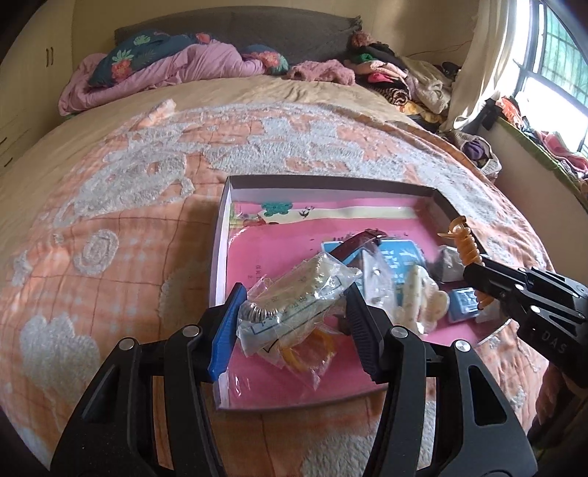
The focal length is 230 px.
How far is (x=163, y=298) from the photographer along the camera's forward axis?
0.551ft

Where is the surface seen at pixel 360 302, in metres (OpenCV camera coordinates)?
(0.030, 0.031, 0.096)

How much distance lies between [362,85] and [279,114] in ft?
4.045

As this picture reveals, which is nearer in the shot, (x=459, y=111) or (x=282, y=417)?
(x=282, y=417)

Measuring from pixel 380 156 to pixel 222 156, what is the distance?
0.995 feet

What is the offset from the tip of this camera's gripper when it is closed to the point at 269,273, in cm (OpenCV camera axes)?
(-2.1, 0.0, 6.9)

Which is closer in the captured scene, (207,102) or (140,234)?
(140,234)

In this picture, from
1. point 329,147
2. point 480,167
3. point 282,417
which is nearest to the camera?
point 282,417

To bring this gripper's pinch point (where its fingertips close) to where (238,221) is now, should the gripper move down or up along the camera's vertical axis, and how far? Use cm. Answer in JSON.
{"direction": "up", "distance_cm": 4.9}

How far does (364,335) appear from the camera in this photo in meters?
0.081

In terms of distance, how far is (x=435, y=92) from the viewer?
1.136 meters

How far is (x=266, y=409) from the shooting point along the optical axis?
96 millimetres

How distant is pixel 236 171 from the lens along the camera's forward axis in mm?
311

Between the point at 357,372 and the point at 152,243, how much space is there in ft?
0.739

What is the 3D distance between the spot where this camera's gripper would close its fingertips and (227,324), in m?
0.054

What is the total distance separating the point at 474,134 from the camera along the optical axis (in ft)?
4.093

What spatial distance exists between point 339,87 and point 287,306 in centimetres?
124.3

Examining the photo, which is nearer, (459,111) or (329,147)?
(329,147)

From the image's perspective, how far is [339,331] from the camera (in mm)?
167

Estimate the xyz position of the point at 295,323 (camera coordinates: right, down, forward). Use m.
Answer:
(0.001, 0.039, 0.093)

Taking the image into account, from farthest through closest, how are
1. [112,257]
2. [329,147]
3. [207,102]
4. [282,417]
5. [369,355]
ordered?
1. [207,102]
2. [329,147]
3. [112,257]
4. [282,417]
5. [369,355]

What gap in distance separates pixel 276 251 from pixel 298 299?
0.123 metres

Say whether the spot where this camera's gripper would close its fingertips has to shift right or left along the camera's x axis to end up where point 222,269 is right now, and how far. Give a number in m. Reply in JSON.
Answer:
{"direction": "left", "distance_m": 0.059}

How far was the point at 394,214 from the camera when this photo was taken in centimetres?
28.5

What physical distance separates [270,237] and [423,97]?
65.98 inches

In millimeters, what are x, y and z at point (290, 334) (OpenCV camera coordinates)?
(-1, 44, 91)

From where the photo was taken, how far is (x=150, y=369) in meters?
0.059
